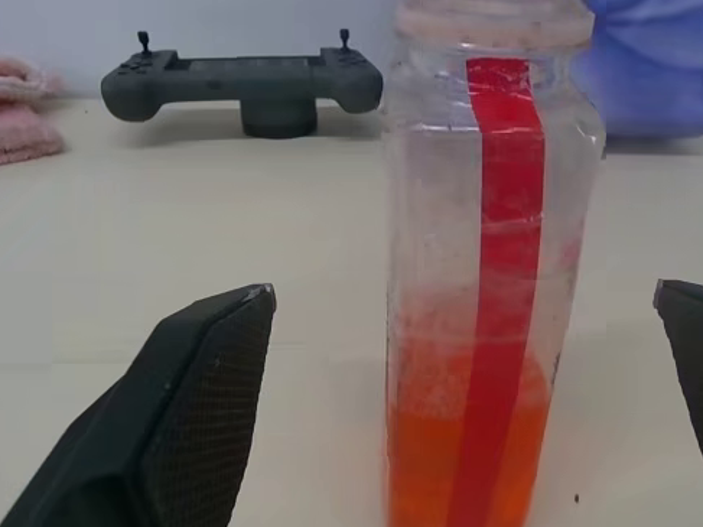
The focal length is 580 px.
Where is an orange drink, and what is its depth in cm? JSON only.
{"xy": [464, 474], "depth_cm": 15.3}
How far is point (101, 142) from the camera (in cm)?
46.7
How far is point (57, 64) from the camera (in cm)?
52.9
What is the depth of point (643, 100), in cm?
45.8
